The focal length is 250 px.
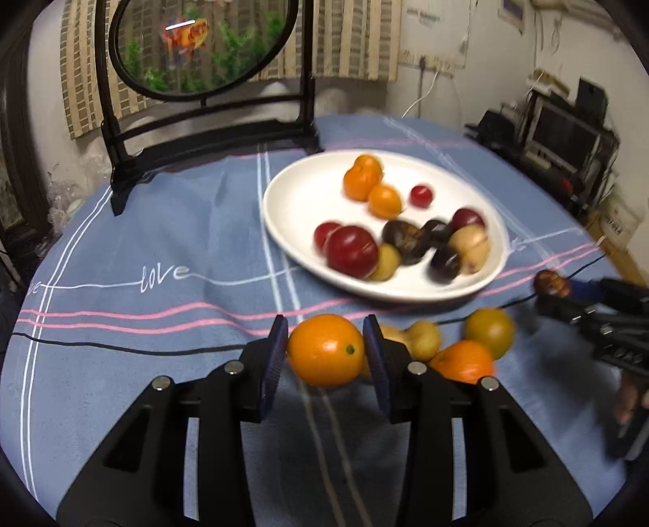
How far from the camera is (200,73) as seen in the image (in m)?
0.27

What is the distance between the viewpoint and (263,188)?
31.0 cm

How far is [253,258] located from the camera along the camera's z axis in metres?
0.22

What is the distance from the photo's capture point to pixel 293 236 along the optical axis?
223 mm

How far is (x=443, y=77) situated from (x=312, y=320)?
4.388ft

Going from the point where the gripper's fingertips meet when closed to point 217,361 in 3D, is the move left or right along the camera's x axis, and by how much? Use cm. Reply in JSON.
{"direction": "left", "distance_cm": 6.9}

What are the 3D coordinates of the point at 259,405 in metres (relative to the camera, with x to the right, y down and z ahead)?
(-0.020, 0.045, 0.064)

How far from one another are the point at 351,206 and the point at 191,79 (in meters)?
0.32

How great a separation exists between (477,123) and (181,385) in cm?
159.0

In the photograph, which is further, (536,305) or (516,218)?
(516,218)

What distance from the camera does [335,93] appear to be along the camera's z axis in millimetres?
894

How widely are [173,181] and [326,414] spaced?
375 mm

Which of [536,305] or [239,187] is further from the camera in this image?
[239,187]

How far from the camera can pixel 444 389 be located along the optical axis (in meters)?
0.06

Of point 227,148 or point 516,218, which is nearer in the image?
point 516,218

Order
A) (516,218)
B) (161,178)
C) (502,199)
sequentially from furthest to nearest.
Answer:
(161,178), (502,199), (516,218)

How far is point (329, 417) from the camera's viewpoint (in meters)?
0.13

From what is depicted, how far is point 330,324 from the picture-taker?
11.1 centimetres

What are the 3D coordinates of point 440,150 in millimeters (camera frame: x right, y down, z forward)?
(223, -205, 408)

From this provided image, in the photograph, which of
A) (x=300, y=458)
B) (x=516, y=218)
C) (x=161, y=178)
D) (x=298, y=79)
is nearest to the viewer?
(x=300, y=458)

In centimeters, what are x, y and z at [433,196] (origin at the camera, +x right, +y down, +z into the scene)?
(12.8, -7.1, 26.6)

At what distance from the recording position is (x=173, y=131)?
80.8cm

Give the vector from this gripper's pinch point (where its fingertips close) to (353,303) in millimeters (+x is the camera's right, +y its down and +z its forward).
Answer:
(23, 0, 54)

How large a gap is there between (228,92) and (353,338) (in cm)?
103.4

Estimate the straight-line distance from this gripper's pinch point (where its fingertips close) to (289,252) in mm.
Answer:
64

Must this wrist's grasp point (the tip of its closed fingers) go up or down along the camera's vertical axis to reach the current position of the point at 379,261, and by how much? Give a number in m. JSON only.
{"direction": "up", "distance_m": 0.032}

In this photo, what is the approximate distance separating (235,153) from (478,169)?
1.428 ft
